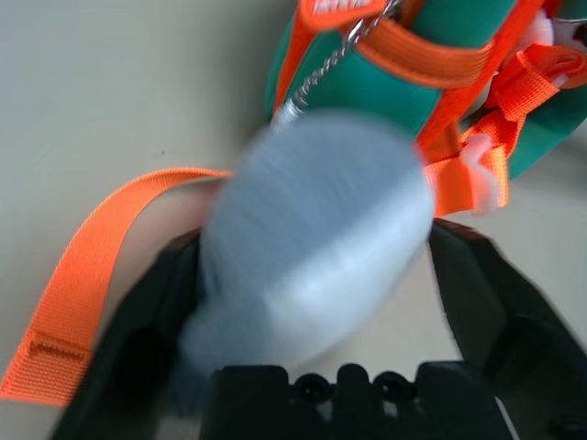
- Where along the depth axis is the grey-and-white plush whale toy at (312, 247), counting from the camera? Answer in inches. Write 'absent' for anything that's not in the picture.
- I'd estimate 3.6 in.
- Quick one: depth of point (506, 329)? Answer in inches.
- Close to 3.0 in.
